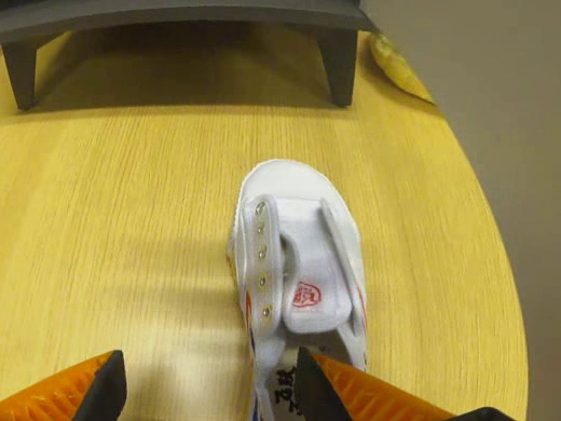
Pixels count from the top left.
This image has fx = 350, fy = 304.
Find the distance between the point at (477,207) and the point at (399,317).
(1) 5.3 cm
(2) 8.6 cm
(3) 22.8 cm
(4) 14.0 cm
(4) 14.0 cm

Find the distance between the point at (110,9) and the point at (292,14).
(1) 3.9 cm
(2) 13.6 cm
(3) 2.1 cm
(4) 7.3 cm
(2) 13.6 cm

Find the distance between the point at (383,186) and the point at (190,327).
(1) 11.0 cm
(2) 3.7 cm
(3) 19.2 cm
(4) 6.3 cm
(3) 19.2 cm

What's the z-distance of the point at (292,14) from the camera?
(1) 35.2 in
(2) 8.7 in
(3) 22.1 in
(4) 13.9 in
(2) 8.7 in

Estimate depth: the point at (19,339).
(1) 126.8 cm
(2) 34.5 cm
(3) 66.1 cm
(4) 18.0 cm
(4) 18.0 cm

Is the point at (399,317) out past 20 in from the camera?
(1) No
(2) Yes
(1) No

